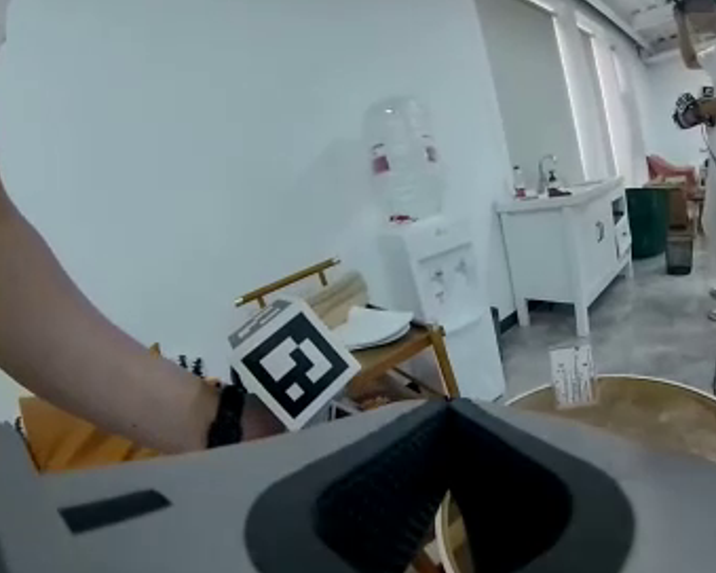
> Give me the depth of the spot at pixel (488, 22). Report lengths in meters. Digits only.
1.83
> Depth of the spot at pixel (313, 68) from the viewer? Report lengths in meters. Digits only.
1.22
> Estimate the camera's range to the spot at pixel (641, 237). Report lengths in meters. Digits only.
2.02
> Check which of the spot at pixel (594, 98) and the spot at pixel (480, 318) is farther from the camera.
spot at pixel (594, 98)
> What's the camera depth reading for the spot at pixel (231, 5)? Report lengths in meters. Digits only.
1.03
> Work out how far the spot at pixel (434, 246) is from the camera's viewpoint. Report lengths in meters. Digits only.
1.13
